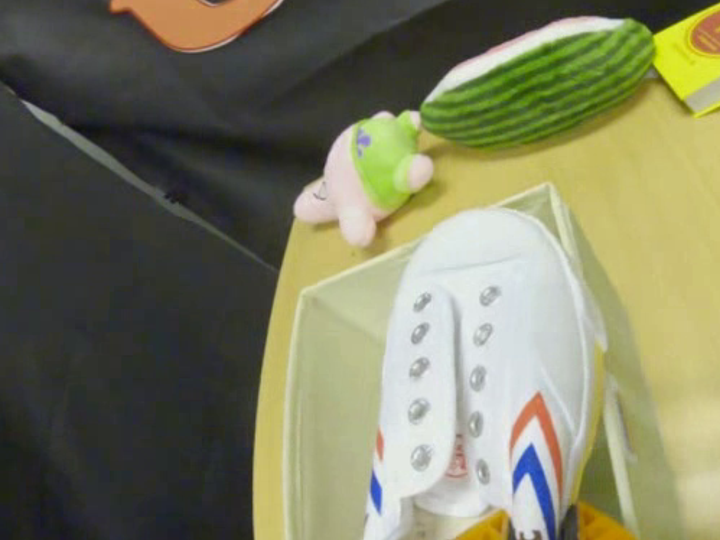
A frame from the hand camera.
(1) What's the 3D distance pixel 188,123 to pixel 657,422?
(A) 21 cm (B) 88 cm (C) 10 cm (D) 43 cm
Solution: B
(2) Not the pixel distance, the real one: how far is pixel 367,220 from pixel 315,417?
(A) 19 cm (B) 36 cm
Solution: B
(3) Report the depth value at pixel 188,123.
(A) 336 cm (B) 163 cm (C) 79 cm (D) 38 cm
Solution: C
